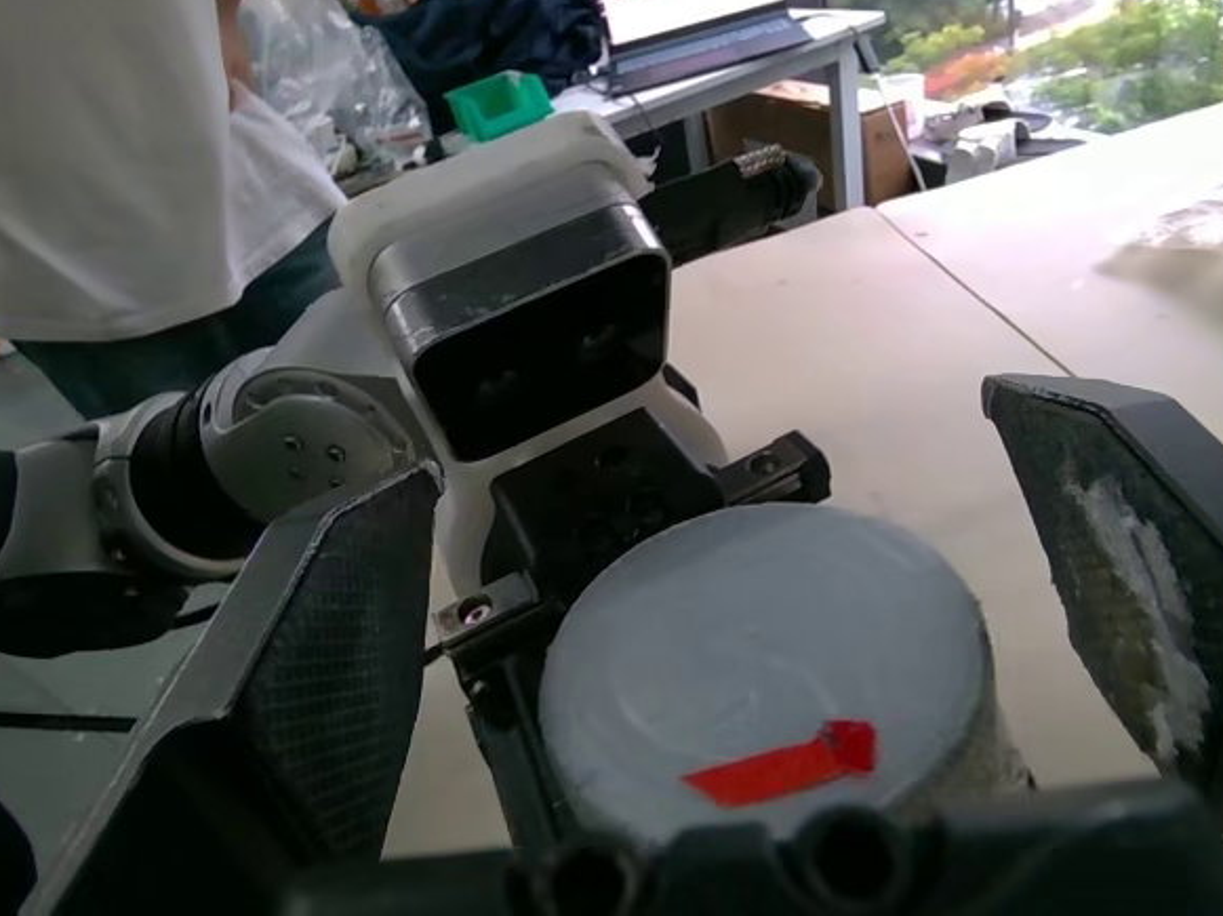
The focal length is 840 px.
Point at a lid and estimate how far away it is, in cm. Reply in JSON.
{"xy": [754, 698], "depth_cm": 8.1}
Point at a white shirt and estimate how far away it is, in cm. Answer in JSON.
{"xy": [121, 114], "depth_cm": 80.2}
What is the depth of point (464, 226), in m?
0.12
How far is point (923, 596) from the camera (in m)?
0.09
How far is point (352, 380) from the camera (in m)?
0.22
